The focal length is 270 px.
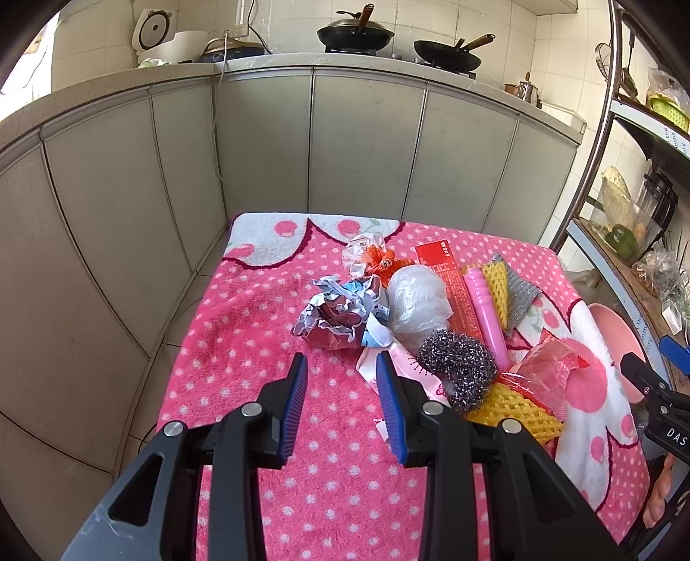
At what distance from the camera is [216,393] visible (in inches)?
6.93

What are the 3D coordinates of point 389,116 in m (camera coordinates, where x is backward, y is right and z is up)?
(-0.781, 0.163, 0.626)

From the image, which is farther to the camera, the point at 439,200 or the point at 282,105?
the point at 439,200

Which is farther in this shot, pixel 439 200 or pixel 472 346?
pixel 439 200

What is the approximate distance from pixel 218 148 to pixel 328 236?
877mm

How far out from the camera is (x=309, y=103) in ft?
2.473

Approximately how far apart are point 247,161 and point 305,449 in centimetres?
104.3

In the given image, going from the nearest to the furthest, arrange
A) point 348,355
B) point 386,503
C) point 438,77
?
point 386,503
point 348,355
point 438,77

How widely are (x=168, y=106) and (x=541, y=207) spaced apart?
1526mm

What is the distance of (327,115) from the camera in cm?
78.7

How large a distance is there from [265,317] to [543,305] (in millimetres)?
345

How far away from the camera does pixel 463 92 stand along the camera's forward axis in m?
0.674

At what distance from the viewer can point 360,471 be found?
0.499ft

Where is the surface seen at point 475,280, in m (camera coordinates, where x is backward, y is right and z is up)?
(-0.242, 0.132, 0.013)

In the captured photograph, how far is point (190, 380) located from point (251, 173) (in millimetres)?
985

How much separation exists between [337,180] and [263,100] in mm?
434

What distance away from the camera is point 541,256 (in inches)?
13.76

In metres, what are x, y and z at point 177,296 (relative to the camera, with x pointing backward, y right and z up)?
(-0.770, -0.560, -0.011)

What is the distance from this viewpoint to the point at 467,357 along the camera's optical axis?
0.526ft

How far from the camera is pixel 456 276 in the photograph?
253 millimetres

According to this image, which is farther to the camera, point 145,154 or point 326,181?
point 326,181

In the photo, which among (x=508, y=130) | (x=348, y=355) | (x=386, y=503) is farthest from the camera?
(x=508, y=130)

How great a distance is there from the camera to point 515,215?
1.015 meters
